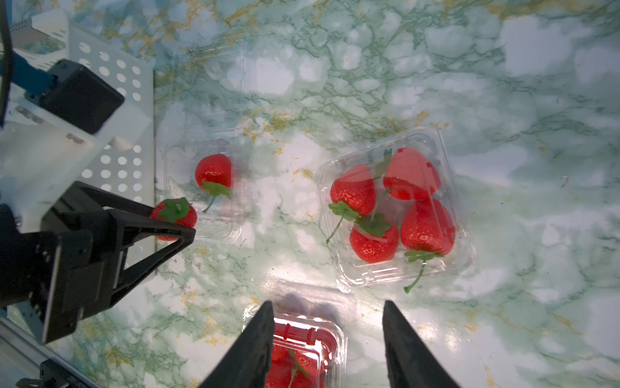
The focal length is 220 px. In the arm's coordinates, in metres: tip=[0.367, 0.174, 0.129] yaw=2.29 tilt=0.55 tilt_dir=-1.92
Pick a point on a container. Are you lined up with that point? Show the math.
Container: pixel (358, 272)
Where the gripper would land: (353, 256)
Error right in the image ≈ 0.001 m
Error up in the image ≈ -0.023 m
Image right, in the arm's axes = (cos(yaw), sin(yaw)) = (cos(2.29), sin(2.29)) = (-0.659, 0.752)
Image up, in the arm's axes = (-sin(yaw), cos(yaw)) = (-0.752, -0.659)
Move = error right × image right + error up × image up = 0.001 × (-0.659, 0.752) + (-0.023) × (-0.752, -0.659) = (0.017, 0.016) m
Target = tip + move = (0.367, 0.174) + (0.017, 0.016) = (0.384, 0.190) m
Length of the move = √(0.017² + 0.016²) = 0.023 m
Lined up (within 0.02 m)? 0.023 ≥ 0.02, so no
